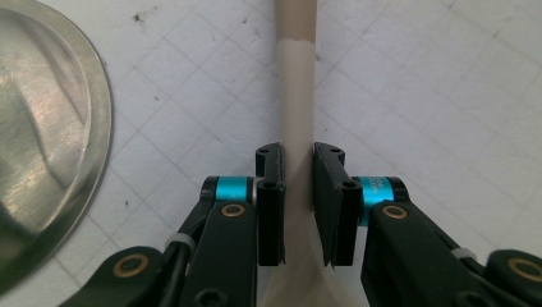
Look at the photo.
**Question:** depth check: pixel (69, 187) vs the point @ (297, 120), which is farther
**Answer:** pixel (69, 187)

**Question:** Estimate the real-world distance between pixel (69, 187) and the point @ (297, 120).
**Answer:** 10.0 centimetres

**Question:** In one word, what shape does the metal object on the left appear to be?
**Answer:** Round

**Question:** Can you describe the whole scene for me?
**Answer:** A black robotic gripper with blue bands is holding a long, pale object that is tan at its far end and widens toward the camera. Beneath it is a whitish surface with faint crisscrossing lines and a few dark specks. Part of a shiny metal object with a curved rim shows at the left edge.

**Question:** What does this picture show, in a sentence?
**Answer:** It shows a black two-fingered gripper grasping a long, pale, handle-like object above a whitish surface, with a shiny metal object partly visible on the left.

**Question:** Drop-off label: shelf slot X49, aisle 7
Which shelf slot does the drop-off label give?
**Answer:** Slot X49

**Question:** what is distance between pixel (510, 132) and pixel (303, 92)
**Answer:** 9.4 centimetres

